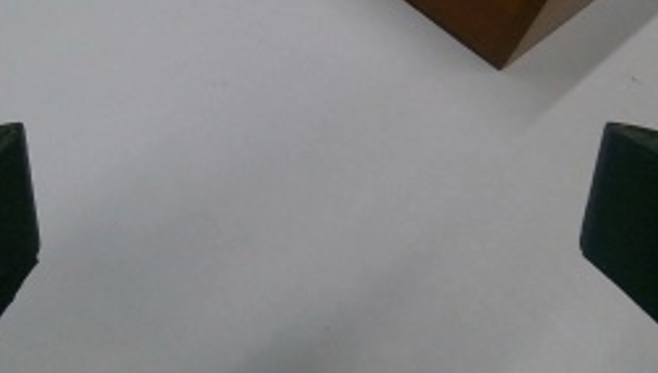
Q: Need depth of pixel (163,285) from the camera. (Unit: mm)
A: Roughly 159 millimeters.
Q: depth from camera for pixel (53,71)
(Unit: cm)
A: Around 18.9 centimeters.
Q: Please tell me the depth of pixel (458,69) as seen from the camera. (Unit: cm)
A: That's 22.9 centimeters.
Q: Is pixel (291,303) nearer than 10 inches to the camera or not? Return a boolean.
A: True
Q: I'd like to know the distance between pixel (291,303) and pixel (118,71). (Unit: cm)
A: Somewhere around 10.3 centimeters.
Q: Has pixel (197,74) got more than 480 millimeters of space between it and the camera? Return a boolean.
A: False
